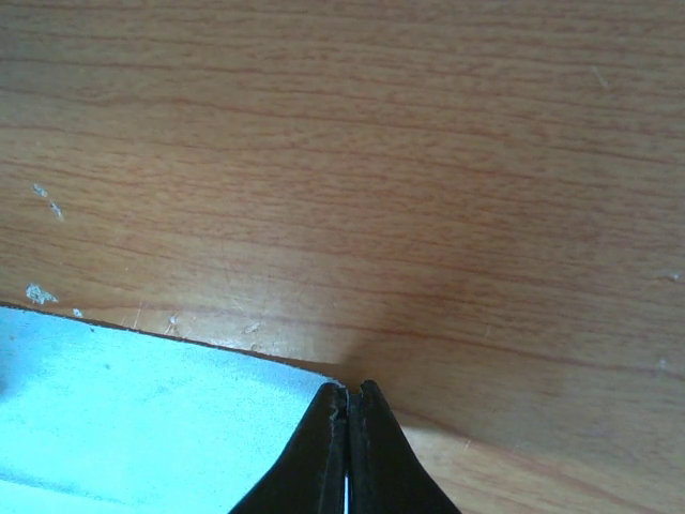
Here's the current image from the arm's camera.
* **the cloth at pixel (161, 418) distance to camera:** 10.9 centimeters
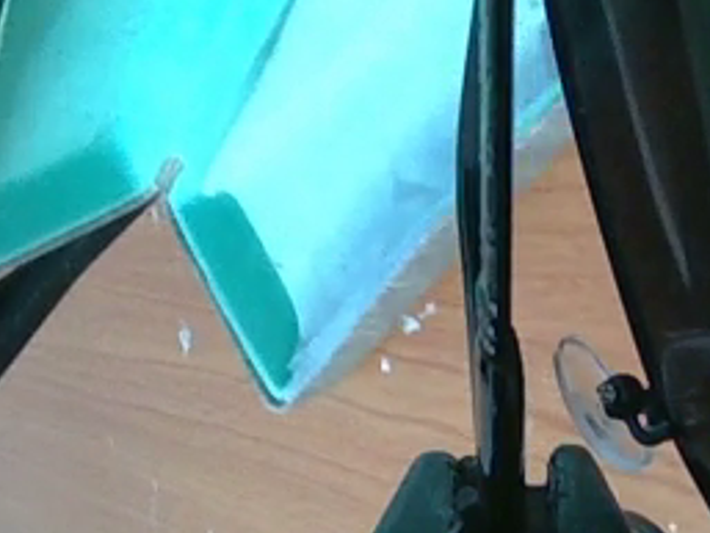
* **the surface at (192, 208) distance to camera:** 26.3 centimeters
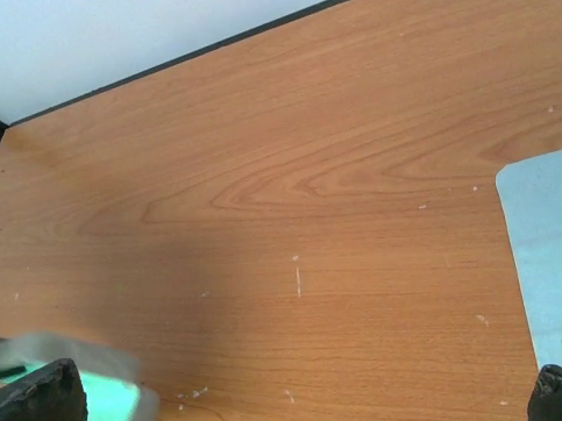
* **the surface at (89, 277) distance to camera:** 48.4 centimeters
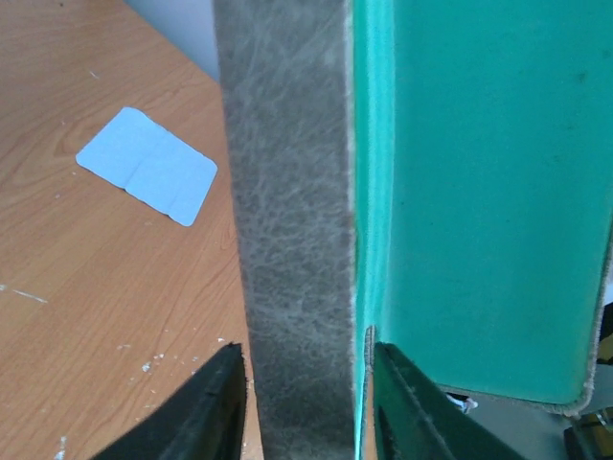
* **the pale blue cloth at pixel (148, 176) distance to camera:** 43.6 centimeters
